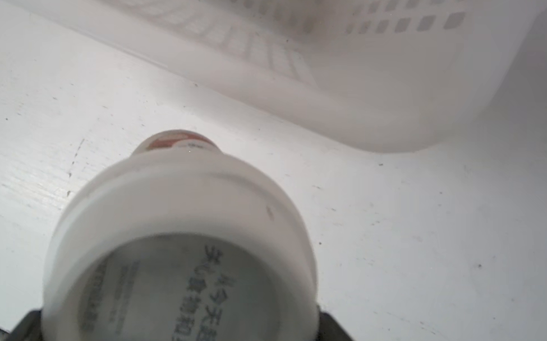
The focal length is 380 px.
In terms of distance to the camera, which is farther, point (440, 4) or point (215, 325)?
point (440, 4)

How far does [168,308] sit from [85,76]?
183 mm

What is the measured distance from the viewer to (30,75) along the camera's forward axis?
0.699ft

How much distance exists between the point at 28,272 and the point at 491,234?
297 mm

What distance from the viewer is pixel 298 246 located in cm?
8.8

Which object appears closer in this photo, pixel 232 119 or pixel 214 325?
pixel 214 325

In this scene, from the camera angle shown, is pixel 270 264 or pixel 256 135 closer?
pixel 270 264

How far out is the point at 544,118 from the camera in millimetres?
267

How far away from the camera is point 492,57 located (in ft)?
0.478

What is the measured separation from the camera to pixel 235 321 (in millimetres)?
93

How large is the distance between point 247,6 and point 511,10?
129 millimetres

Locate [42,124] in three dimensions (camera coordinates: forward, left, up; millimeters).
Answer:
(220, 152, 27)

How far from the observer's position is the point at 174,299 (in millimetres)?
89

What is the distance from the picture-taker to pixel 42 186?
9.00 inches

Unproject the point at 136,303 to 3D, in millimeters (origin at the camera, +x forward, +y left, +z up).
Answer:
(86, 32, -29)

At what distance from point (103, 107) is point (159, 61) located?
4.69 inches

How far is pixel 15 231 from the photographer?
0.232 meters

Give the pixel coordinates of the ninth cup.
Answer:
(170, 226)
